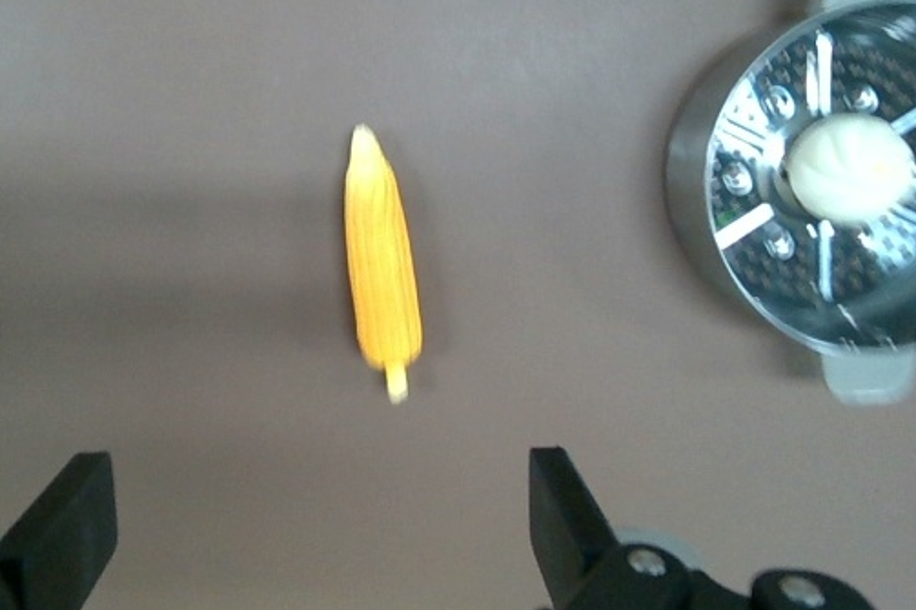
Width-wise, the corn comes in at 4.8 cm.
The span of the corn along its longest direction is 21.6 cm.
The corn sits 52.3 cm from the camera.
